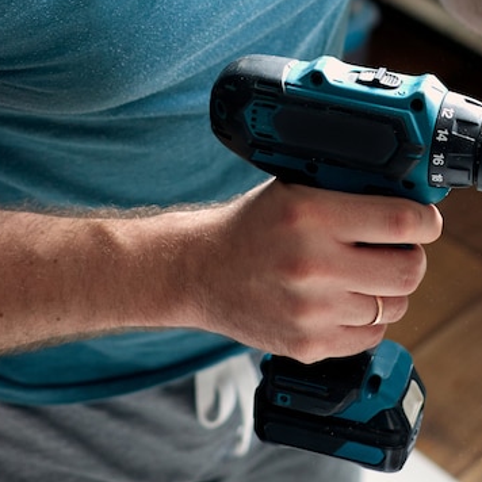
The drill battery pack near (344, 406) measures 5.5 cm across.
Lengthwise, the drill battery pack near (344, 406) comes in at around 9.3 cm.
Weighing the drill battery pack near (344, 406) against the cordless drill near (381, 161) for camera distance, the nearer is the cordless drill.
